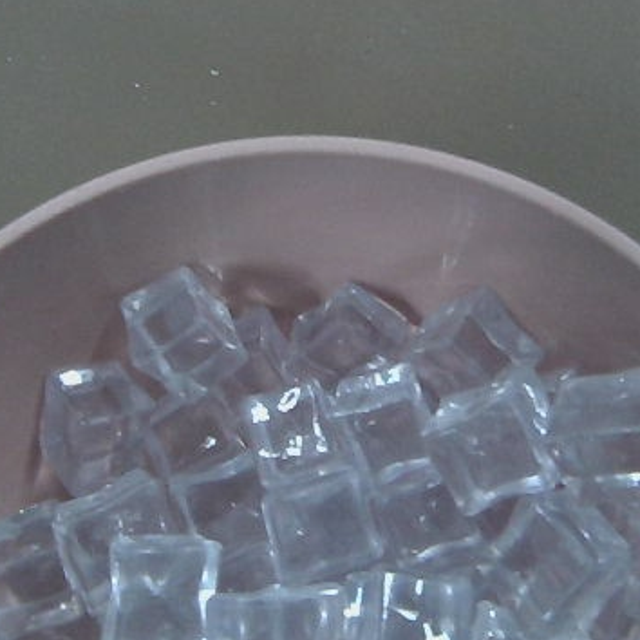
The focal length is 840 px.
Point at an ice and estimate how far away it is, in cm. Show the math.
Position in the image: (161, 572)
Edge pixels: (110, 593), (205, 602)
Span in pixels = sqrt((205 - 110)**2 + (602 - 593)**2) = 95 px
True span ~ 2.1 cm
Distance from the camera = focal length * true span / span in pixels = 840 * 2.1 / 95 = 18.6 cm
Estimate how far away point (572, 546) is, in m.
0.18
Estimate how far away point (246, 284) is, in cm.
21.0
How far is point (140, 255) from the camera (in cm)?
19.1
